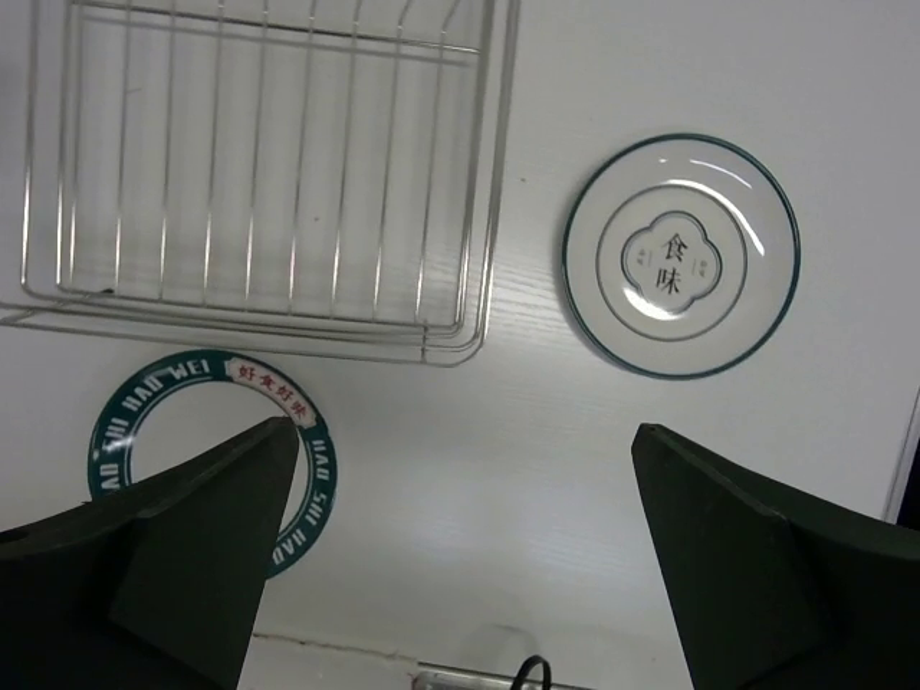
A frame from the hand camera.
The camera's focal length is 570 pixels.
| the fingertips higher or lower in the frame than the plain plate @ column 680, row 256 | lower |
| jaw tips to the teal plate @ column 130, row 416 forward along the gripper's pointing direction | 15.7cm |
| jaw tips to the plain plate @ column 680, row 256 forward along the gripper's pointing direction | 25.6cm |
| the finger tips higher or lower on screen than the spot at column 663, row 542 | higher |
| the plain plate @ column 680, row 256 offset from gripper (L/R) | right by 16.6cm |
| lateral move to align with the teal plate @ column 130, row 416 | left by 24.7cm |
